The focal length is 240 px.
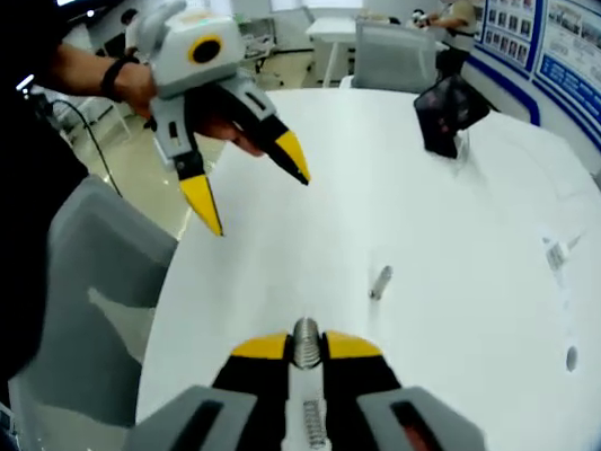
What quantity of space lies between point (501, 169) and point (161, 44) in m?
0.552

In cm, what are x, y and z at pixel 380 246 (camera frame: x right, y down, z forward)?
(9.7, 2.5, 27.5)

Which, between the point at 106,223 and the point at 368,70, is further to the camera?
the point at 368,70

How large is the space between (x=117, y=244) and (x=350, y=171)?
0.357 m

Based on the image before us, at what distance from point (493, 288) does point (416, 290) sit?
0.375ft

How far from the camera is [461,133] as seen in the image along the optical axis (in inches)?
16.01

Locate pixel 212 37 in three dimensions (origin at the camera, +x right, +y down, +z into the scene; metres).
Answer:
(-0.063, -0.131, 0.119)

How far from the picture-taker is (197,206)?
0.157 meters

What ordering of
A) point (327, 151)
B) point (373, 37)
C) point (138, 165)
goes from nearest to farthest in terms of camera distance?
point (327, 151) < point (373, 37) < point (138, 165)

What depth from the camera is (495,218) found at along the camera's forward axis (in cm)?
27.7

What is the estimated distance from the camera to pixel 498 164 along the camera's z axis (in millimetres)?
348

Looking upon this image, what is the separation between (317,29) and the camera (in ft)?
4.715

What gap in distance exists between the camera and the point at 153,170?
70.84 inches

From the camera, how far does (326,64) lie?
212.1cm

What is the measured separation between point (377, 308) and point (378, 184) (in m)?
0.185

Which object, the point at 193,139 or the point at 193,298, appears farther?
the point at 193,298

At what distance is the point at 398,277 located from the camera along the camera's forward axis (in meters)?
0.249

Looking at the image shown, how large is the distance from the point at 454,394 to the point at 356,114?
521 millimetres

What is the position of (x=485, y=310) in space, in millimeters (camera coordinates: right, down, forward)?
(219, 103, 205)

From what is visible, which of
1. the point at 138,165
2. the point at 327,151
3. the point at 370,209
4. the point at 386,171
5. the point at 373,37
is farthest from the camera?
the point at 138,165

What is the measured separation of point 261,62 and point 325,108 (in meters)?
2.419

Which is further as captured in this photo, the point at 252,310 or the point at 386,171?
the point at 386,171

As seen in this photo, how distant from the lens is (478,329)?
0.637 feet
